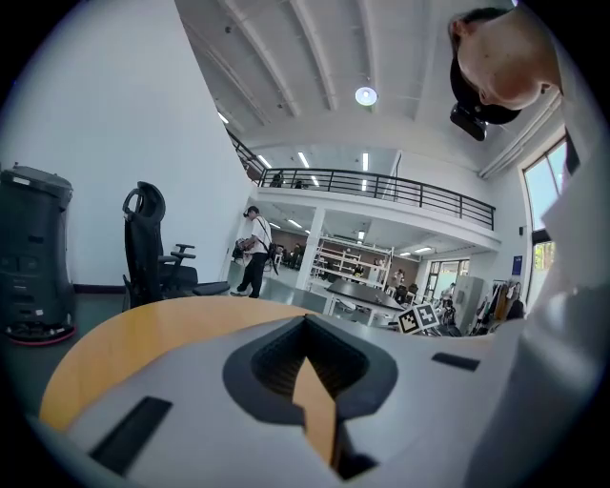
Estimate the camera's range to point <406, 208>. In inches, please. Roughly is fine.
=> roughly 130 in
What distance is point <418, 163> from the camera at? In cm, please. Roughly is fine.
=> roughly 376 cm
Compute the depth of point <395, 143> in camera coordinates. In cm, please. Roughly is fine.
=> roughly 375 cm
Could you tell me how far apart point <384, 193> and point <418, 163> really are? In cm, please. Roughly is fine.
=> roughly 184 cm
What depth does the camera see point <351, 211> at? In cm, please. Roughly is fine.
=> roughly 381 cm
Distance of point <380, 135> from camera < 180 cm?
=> no
